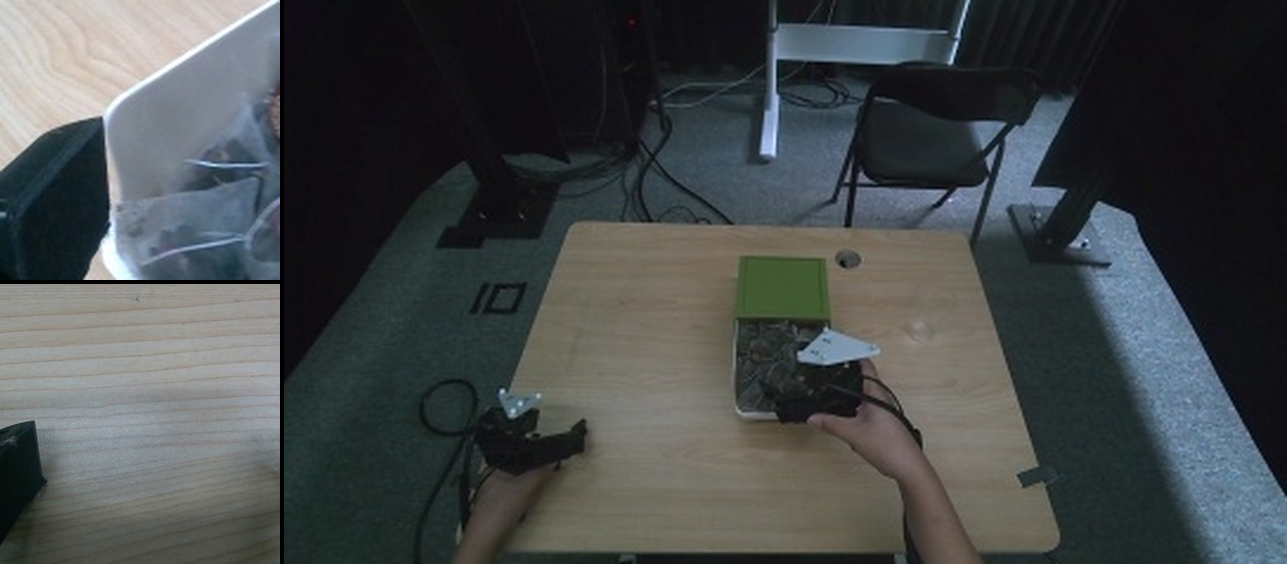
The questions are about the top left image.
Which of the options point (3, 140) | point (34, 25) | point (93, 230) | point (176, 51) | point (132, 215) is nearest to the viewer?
point (93, 230)

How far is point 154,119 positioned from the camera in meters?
0.16

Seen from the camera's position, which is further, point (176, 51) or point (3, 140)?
point (176, 51)

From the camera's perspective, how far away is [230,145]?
0.18 metres

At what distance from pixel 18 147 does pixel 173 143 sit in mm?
147

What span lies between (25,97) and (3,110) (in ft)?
0.05

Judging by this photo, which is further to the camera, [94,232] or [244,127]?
[244,127]

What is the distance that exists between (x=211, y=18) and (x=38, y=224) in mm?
303

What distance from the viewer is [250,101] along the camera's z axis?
0.18 metres

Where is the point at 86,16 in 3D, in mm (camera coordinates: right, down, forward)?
(-39, -94, 372)

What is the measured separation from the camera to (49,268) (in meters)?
0.08

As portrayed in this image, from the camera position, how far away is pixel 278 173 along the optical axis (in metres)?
0.16

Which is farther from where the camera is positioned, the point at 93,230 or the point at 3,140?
the point at 3,140

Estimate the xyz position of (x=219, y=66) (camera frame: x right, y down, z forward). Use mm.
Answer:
(29, -26, 169)

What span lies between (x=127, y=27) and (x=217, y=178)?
0.21 metres

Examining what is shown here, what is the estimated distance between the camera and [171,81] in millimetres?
159

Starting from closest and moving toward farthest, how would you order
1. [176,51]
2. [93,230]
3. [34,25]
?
[93,230], [176,51], [34,25]

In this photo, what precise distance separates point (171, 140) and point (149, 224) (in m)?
0.03

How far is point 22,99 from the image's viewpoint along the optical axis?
32.3cm

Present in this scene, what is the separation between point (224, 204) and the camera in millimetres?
164

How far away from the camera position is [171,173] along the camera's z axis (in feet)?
0.60

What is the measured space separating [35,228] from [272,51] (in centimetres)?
13.3

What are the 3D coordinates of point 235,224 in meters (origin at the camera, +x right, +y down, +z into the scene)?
(0.032, 0.028, 0.158)
